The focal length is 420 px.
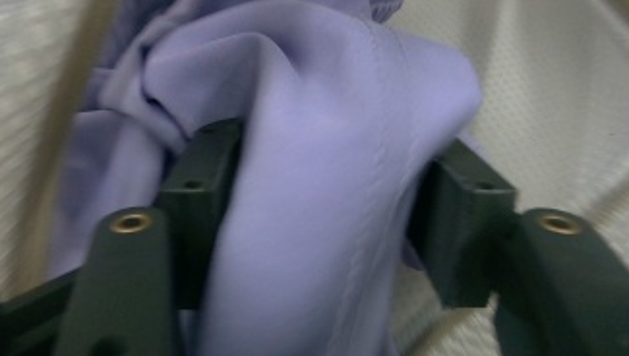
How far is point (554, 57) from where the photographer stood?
198mm

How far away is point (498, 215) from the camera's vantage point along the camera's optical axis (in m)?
0.073

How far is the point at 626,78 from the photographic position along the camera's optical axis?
0.630ft

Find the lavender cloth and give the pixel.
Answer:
(308, 136)

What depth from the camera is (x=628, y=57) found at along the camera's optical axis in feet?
0.649

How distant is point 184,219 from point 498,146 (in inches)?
5.56

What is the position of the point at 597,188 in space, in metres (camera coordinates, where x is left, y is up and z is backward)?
(-0.107, -0.004, -0.165)

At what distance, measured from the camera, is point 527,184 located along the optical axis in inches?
6.52

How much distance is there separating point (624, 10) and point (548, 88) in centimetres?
6.9

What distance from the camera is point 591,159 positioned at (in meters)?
0.171

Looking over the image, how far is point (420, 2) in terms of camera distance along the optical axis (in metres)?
0.211

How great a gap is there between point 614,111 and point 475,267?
153mm

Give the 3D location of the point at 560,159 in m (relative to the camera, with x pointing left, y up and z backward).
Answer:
(-0.097, 0.007, -0.171)

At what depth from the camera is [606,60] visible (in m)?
0.197
